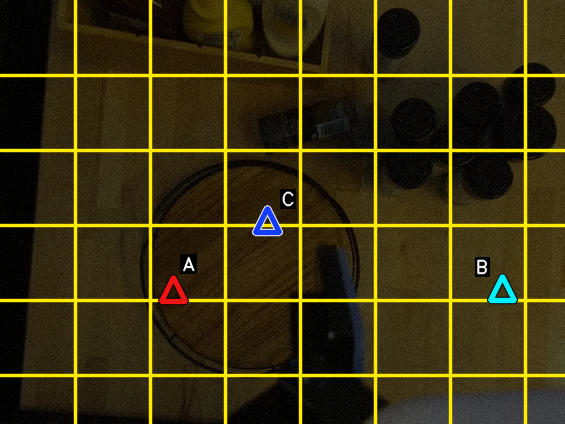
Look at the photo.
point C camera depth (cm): 64.7
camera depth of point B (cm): 66.8
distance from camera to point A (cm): 64.2
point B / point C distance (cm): 28.5
